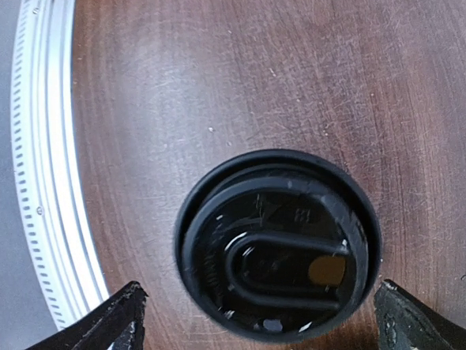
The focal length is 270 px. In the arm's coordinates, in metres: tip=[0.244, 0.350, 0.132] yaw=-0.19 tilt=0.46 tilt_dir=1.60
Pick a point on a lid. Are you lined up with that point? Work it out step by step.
Lid: at (278, 237)
Spot straight below the gripper: (261, 300)
Gap right in the image ≈ 0.006 m
Gap up in the image ≈ 0.027 m
Image right, in the arm's axes = (cos(yaw), sin(yaw)) = (cos(-0.19), sin(-0.19)) = (0.982, -0.189)
Image up, in the arm's axes = (-sin(yaw), cos(yaw)) = (0.189, 0.982)
Move = gap right × image right + gap up × image up = 0.006 × (0.982, -0.189) + 0.027 × (0.189, 0.982) = (0.011, 0.025) m
Target = tip + move = (0.244, 0.350) + (0.011, 0.025) = (0.255, 0.375) m
Distance to move = √(0.011² + 0.025²) = 0.027 m
Lined up (within 0.02 m)? 0.027 ≥ 0.02, so no
